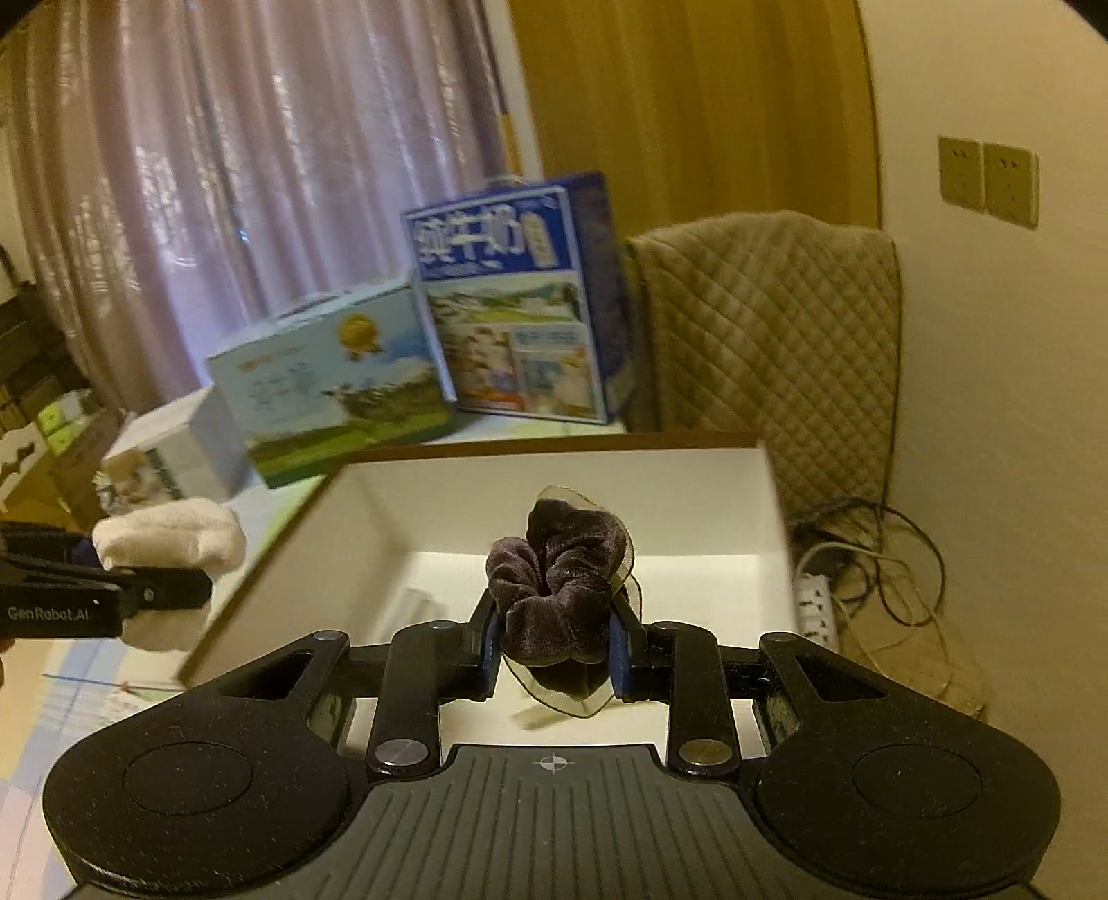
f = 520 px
the brown velvet scrunchie physical width: 3 centimetres
the brown velvet scrunchie distance from viewpoint: 13 centimetres
